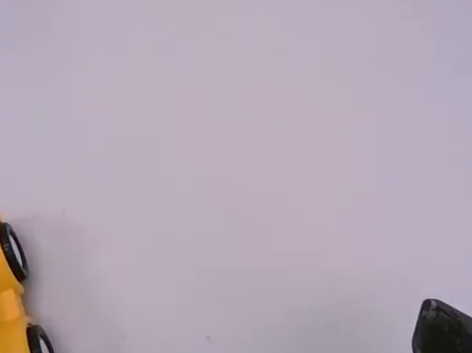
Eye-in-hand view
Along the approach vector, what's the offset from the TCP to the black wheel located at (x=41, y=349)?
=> 5.1 cm
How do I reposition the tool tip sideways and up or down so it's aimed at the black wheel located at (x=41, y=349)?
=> Left: 6.0 cm and down: 6.5 cm
